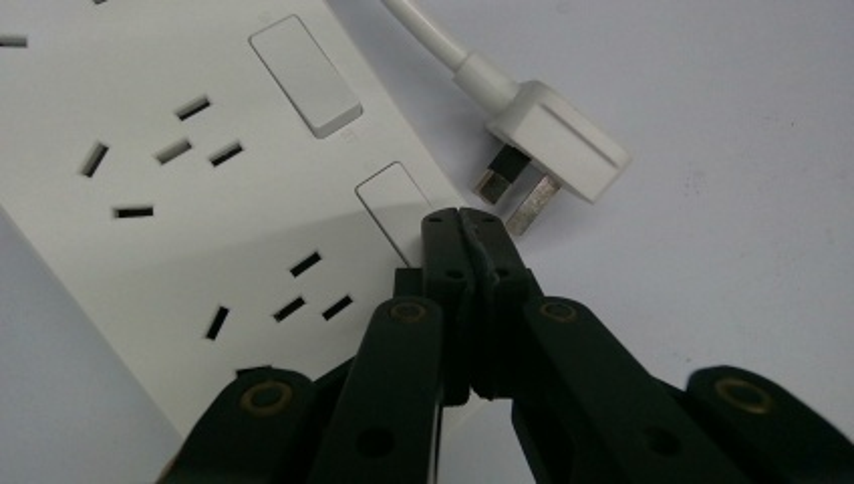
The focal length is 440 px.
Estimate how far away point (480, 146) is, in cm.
14.5
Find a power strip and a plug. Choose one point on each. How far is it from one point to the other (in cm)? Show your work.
Power strip: pixel (224, 182), depth ~ 10.1 cm
Plug: pixel (552, 140), depth ~ 11.4 cm
Difference in the image plane ~ 8.1 cm
Depth difference = 11.4 - 10.1 = 1.3 cm
Straight-line distance = sqrt(difference in the image plane**2 + depth difference**2) = sqrt(8.1**2 + 1.3**2) = 8.2 cm
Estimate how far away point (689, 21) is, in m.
0.172
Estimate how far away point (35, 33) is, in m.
0.094
